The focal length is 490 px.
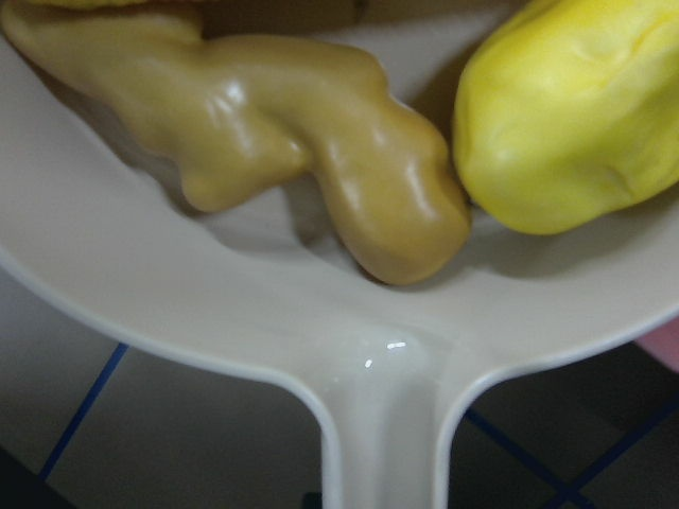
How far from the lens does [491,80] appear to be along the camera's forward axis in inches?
5.15

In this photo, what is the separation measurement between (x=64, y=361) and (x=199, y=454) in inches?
6.75

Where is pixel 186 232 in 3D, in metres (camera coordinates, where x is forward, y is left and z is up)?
(0.161, 0.050, 0.008)

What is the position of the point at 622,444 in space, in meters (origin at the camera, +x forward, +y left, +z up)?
(0.406, -0.233, -0.155)

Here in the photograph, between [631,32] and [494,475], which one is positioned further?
[494,475]

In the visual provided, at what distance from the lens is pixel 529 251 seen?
15.8 cm

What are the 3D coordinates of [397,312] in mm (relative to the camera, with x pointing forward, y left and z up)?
(150, -17, -17)

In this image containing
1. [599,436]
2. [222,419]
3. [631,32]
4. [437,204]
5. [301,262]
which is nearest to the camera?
[631,32]

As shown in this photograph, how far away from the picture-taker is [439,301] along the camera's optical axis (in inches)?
5.99

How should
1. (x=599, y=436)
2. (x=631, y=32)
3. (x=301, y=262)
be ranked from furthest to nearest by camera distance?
(x=599, y=436), (x=301, y=262), (x=631, y=32)

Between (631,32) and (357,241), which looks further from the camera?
(357,241)

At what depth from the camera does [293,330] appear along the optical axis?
141mm

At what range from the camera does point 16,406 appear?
1.768ft

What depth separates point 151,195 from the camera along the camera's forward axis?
0.164 metres

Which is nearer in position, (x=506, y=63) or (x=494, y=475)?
(x=506, y=63)

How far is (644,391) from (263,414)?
0.328m

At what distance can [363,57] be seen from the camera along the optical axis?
0.142 m

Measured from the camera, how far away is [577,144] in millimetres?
124

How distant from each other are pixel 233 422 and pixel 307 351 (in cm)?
38.4

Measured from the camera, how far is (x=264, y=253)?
16.6 centimetres

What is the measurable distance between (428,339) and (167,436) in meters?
0.443

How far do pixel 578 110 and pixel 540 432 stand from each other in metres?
0.368

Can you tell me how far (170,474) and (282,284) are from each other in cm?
44.6
